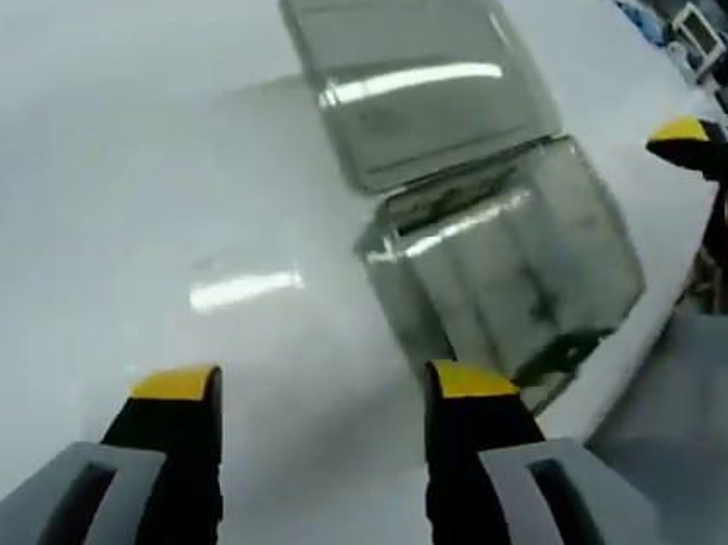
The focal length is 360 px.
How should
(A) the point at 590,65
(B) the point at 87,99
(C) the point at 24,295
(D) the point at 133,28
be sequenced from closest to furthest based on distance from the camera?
1. (C) the point at 24,295
2. (B) the point at 87,99
3. (D) the point at 133,28
4. (A) the point at 590,65

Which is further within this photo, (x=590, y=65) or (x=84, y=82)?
(x=590, y=65)

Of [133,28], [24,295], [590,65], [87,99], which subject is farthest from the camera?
[590,65]

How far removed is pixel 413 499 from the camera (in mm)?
163

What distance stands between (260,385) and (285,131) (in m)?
0.139

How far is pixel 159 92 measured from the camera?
0.174m

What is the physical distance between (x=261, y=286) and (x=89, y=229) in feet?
0.317

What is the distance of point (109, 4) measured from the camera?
6.95 inches

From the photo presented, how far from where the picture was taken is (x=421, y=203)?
174 mm

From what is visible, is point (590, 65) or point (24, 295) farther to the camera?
point (590, 65)

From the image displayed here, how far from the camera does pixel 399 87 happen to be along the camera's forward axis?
0.168 meters

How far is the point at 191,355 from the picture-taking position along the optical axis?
0.150 m

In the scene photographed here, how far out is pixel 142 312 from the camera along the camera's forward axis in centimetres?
14.7

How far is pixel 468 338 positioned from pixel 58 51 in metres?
0.340

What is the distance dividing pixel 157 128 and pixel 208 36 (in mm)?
87

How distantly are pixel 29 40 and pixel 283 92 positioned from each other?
0.232 m

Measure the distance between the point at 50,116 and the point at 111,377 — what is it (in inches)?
6.54

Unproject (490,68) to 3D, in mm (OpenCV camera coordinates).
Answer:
(85, -124, 194)

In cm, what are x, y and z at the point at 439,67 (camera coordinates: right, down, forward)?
(4.6, -11.3, 17.9)

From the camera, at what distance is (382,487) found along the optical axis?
161 millimetres

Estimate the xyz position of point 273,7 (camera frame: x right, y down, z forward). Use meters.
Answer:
(-0.066, -0.203, 0.219)

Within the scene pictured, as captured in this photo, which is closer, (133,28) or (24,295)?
(24,295)

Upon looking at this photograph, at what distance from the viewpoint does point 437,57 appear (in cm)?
17.8
